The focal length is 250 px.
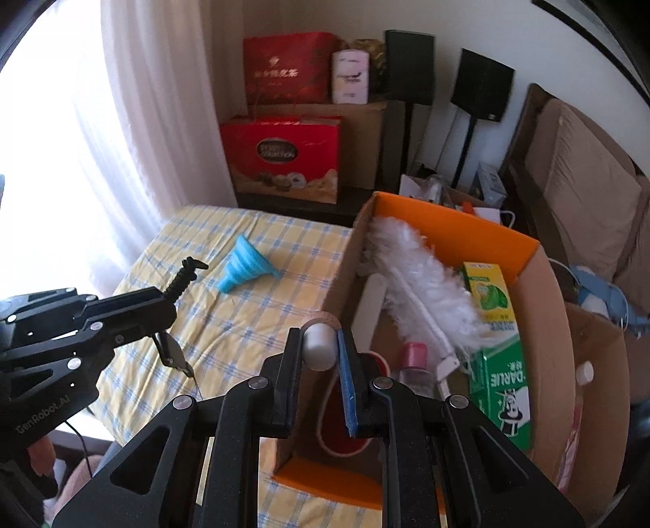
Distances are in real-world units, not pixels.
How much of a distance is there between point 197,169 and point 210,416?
1.906ft

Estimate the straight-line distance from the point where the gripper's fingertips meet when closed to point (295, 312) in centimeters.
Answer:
16.4

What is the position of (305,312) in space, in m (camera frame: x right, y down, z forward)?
(-0.015, 0.050, 0.290)

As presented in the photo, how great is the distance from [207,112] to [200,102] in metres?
0.029

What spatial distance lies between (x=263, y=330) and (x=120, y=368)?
213 millimetres

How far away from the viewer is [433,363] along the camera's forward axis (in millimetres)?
223

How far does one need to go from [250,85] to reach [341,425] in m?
0.744

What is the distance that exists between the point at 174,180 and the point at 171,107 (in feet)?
0.527

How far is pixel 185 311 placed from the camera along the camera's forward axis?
0.956 feet

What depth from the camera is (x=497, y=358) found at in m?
0.195

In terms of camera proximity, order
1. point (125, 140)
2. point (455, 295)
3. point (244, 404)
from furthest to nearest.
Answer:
point (125, 140) → point (455, 295) → point (244, 404)

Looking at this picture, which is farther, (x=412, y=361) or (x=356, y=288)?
(x=356, y=288)

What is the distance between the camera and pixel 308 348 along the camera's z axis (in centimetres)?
10.9

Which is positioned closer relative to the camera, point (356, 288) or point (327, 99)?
point (356, 288)

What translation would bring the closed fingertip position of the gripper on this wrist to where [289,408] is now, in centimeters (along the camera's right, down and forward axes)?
(-1.0, 0.7, -5.9)

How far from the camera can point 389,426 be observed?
61mm

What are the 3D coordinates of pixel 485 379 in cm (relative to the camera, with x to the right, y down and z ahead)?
(16.3, 10.7, 18.7)

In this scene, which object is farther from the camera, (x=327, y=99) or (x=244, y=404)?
(x=327, y=99)

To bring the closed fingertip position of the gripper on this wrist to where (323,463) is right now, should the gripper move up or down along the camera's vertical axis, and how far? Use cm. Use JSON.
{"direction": "down", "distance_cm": 14.1}

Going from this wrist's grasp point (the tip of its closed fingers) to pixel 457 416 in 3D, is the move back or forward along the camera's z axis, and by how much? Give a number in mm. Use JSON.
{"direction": "back", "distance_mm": 71}

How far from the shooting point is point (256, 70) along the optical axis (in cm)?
48.5

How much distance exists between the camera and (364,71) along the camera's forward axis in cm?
48.9

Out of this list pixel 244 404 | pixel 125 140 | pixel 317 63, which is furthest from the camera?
pixel 317 63

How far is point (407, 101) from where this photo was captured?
567 millimetres

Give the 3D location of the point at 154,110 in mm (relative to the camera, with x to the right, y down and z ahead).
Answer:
(-313, -305, 326)

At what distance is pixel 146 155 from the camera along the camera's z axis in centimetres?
32.7

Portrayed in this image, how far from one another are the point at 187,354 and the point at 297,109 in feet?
2.008
